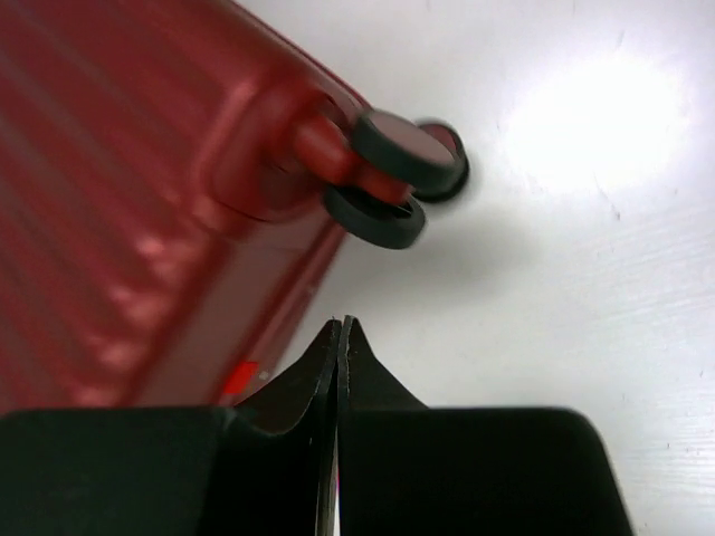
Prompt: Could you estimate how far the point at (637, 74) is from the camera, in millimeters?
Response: 300 millimeters

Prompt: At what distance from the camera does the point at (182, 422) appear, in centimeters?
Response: 3.3 centimeters

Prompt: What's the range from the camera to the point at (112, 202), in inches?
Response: 8.3 inches

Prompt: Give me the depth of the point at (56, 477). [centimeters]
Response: 3.1 centimeters

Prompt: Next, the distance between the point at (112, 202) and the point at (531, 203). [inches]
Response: 11.0 inches

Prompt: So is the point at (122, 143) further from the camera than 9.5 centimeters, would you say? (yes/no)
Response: Yes

